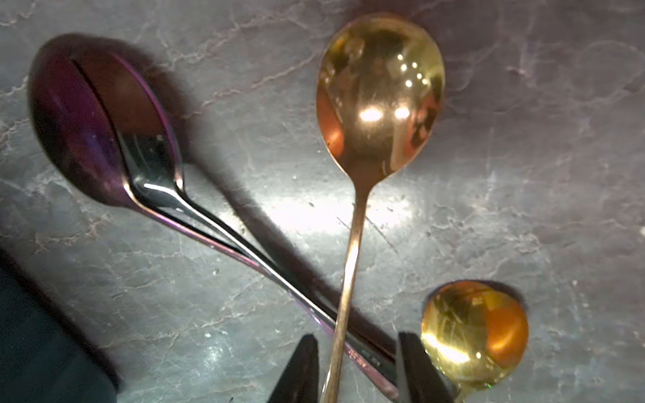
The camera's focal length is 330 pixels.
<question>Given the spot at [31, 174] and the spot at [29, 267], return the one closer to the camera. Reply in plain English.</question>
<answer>The spot at [31, 174] sits closer.</answer>
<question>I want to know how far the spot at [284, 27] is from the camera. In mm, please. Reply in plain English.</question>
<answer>About 101 millimetres from the camera.</answer>
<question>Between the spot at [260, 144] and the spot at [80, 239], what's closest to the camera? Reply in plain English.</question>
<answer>The spot at [260, 144] sits closer.</answer>
